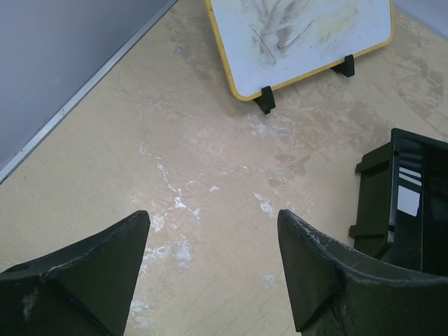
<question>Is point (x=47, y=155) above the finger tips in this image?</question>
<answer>yes</answer>
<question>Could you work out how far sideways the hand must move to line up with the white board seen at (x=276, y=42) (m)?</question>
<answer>right: 0.075 metres</answer>
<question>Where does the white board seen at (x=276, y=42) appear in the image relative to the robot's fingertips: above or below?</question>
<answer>above</answer>
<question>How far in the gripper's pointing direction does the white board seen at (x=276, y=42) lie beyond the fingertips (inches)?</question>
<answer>approx. 11.3 inches</answer>
